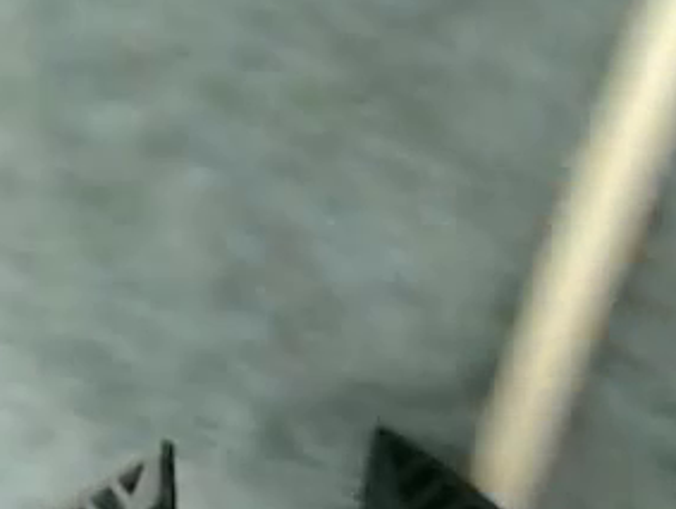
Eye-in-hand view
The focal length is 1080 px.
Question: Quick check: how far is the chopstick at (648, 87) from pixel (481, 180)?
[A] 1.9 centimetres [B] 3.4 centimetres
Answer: A

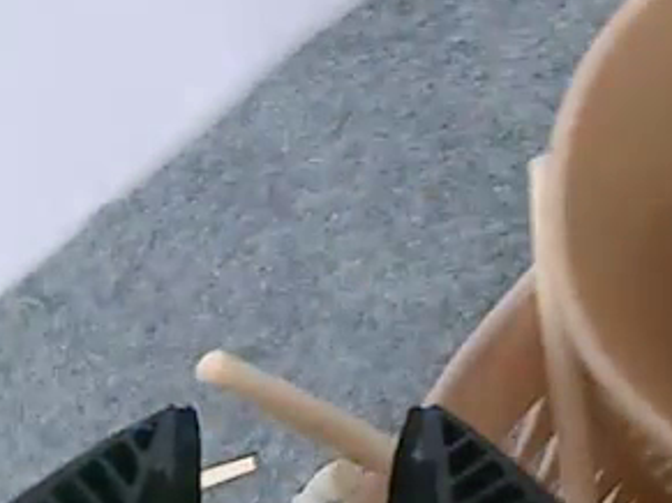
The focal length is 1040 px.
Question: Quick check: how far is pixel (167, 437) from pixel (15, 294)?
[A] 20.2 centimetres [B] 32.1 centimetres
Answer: B

